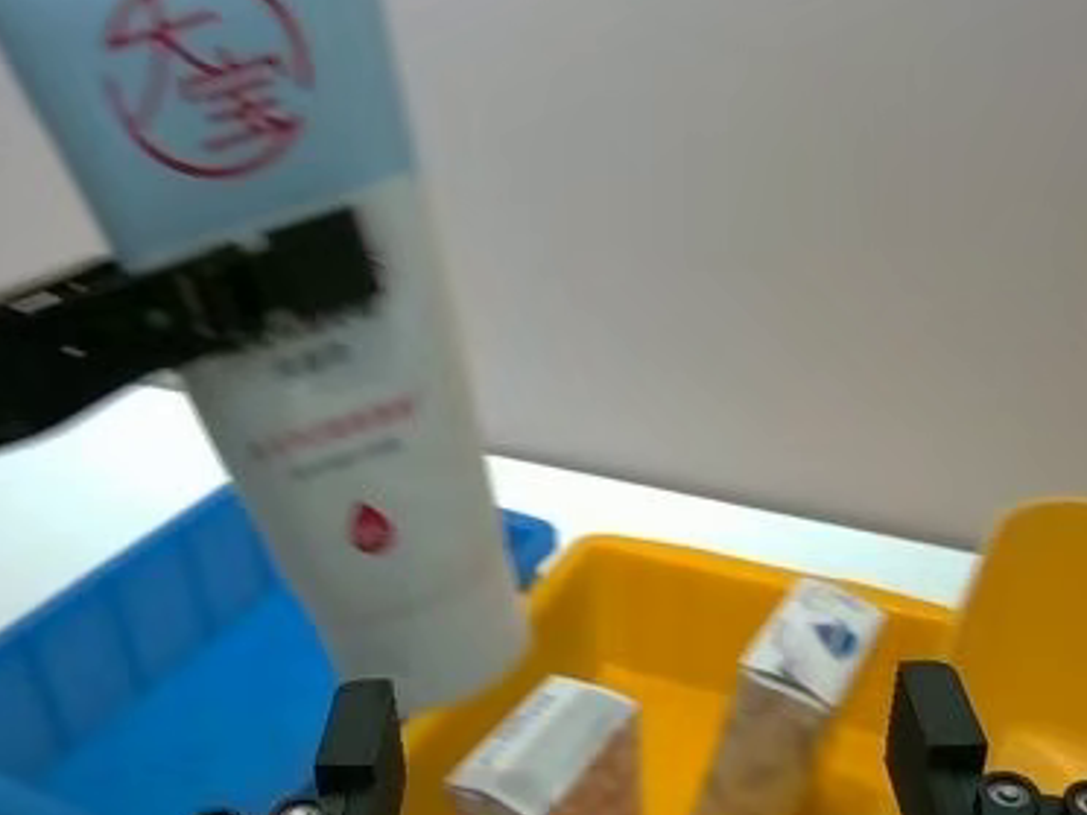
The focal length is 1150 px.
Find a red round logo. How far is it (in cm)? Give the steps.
Position in the image: (208, 54)
Edge pixels: (112, 71), (311, 71)
Apparent size = 311 - 112 = 199 px
Actual size ≈ 3.3 cm
Depth = focal length · actual size / apparent size = 1150 · 3.3 / 199 = 19.1 cm
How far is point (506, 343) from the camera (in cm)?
72.6
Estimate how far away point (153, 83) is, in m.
0.195
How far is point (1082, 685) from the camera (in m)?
0.489
